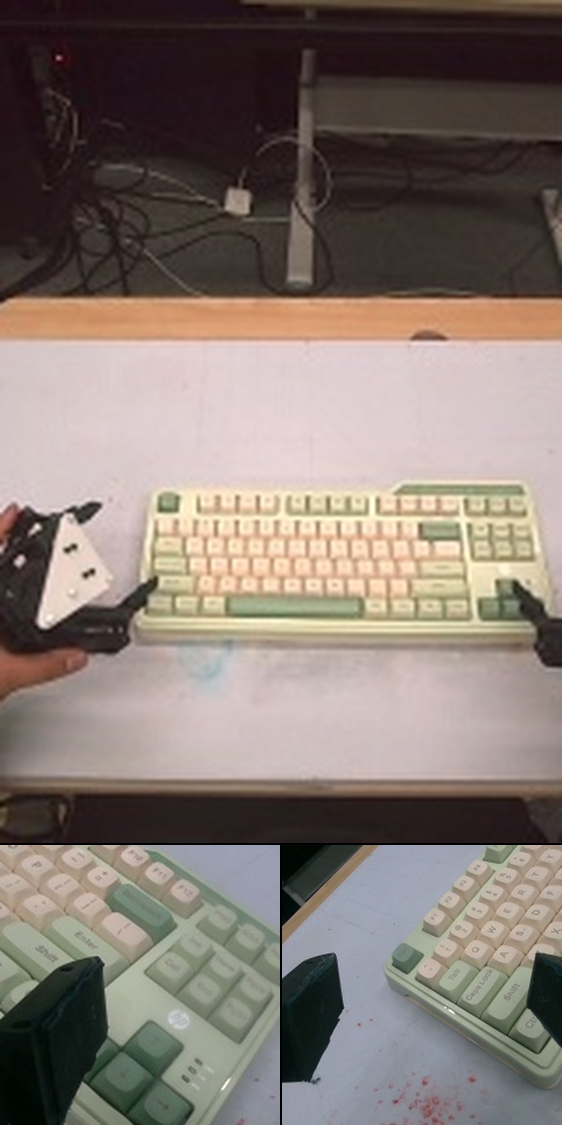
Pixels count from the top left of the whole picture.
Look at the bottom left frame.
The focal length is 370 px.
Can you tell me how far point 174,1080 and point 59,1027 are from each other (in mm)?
90

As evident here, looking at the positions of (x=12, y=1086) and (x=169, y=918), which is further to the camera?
(x=169, y=918)

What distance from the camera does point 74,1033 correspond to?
0.08 m

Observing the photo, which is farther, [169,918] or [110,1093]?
[169,918]

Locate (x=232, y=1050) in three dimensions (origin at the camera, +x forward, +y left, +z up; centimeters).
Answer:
(16.6, -4.2, -3.0)

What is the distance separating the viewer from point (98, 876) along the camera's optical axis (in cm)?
20.6

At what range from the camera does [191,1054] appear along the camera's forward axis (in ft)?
0.53

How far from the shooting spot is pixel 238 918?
8.74 inches

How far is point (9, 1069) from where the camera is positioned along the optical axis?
0.234 ft

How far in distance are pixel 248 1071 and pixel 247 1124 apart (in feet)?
0.09

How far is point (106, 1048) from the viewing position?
0.15 meters

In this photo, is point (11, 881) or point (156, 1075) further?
point (11, 881)

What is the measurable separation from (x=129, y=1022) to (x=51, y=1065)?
0.312 ft

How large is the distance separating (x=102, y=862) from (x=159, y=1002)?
0.10m

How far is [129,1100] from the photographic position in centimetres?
14.4

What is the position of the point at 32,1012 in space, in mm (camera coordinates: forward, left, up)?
(74, 19, -5)

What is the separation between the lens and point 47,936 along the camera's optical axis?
0.18 meters
